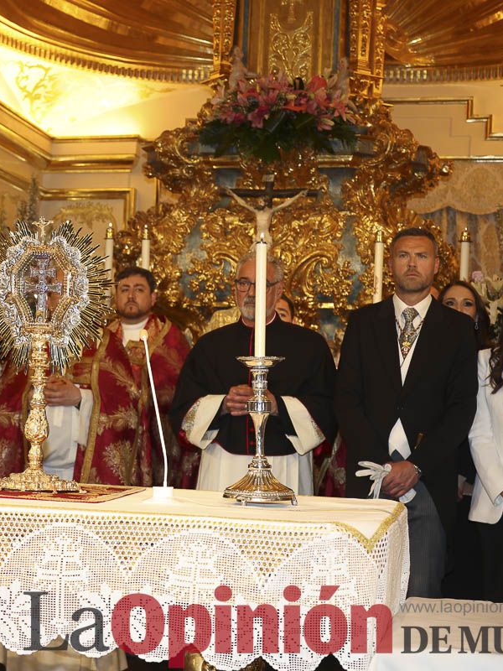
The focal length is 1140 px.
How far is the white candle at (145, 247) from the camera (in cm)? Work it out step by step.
Opposite edges: (145, 225), (145, 269)
Actual span: about 24.8 cm
Span in the image = 269 - 225 = 44 px
Depth = focal length * actual span / span in the image = 1140 * 24.8 / 44 = 642.5 cm
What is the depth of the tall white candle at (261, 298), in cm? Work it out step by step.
Opposite edges: (261, 237), (258, 358)
Actual span: about 33.9 cm
Span in the image = sqrt((261 - 258)^2 + (358 - 237)^2) = 121 px
Depth = focal length * actual span / span in the image = 1140 * 33.9 / 121 = 319.4 cm
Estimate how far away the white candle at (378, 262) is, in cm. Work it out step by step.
Opposite edges: (380, 230), (376, 302)
Actual span: about 35.3 cm
Span in the image = sqrt((380 - 376)^2 + (302 - 230)^2) = 72 px
Depth = focal length * actual span / span in the image = 1140 * 35.3 / 72 = 558.9 cm
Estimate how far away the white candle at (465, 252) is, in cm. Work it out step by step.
Opposite edges: (465, 229), (464, 281)
Actual span: about 27.5 cm
Span in the image = sqrt((465 - 464)^2 + (281 - 229)^2) = 52 px
Depth = focal length * actual span / span in the image = 1140 * 27.5 / 52 = 602.9 cm
